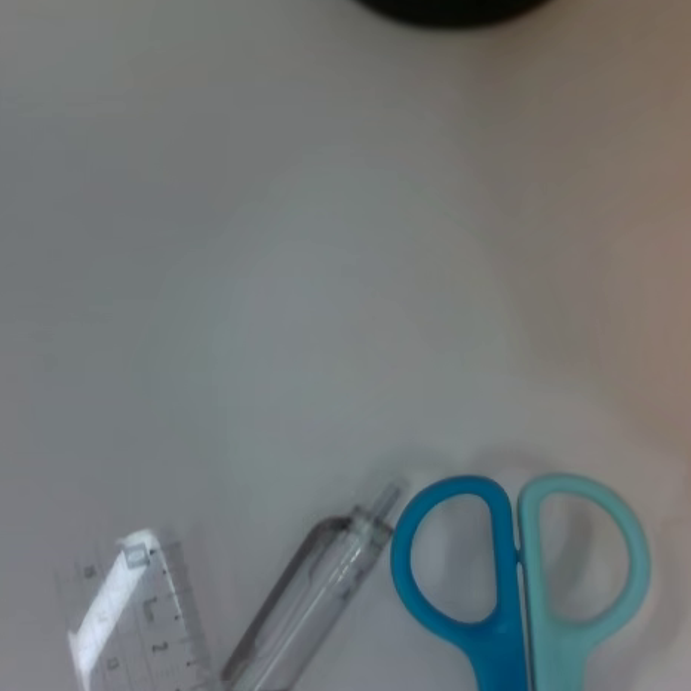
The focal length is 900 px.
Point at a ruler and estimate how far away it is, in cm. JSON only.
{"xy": [141, 617], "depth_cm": 20.0}
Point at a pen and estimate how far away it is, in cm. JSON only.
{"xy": [310, 601], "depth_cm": 20.2}
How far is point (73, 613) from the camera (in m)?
0.20
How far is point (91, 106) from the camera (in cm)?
25.0
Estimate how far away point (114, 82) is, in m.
0.25
